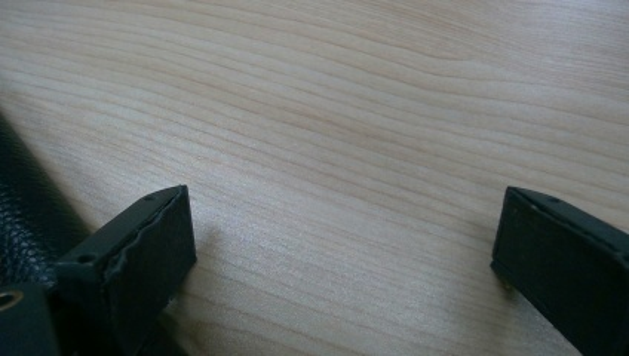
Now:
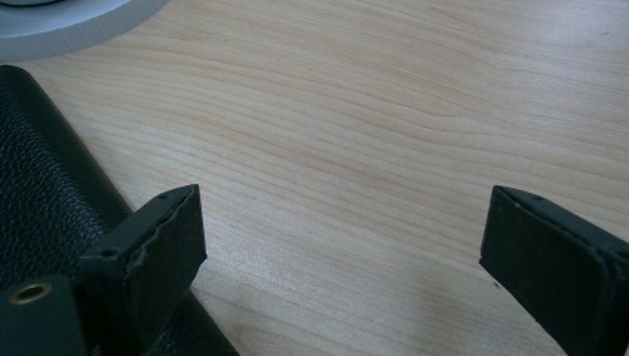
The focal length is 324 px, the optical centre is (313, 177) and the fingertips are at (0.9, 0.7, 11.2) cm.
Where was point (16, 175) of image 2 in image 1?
out of view
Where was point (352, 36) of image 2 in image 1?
out of view
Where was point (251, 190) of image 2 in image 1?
[213, 153]
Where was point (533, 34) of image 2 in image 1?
out of view
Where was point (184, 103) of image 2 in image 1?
[133, 48]
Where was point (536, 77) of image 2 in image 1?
[561, 12]
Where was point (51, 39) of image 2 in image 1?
out of view
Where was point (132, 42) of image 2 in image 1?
out of view
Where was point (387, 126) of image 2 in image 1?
[382, 73]
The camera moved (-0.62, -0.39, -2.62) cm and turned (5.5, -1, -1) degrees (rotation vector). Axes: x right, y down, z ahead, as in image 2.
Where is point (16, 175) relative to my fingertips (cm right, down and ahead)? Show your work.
Same point in image 1: out of view, so can't triangulate
Depth by eye ≈ 12.1 cm
Right of the camera ≈ -11.3 cm
Down from the camera ≈ -0.1 cm
From the fingertips = (right, down, depth) − fingertips = (-11.3, -0.1, 12.1) − (0.9, 0.7, 11.2) = (-12.2, -0.8, 0.9) cm
Is that point where the fingertips would close? no
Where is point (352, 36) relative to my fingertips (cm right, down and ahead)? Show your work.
Same point in image 1: out of view, so can't triangulate
Depth by eye ≈ 19.9 cm
Right of the camera = (x − centre x) × depth ÷ focal length = (352 − 313) × 19.9 ÷ 324 = 2.4 cm
Down from the camera = (y − centre y) × depth ÷ focal length = (36 − 177) × 19.9 ÷ 324 = -8.7 cm
From the fingertips = (right, down, depth) − fingertips = (2.4, -8.7, 19.9) − (0.9, 0.7, 11.2) = (1.5, -9.4, 8.7) cm
Is that point where the fingertips would close? no
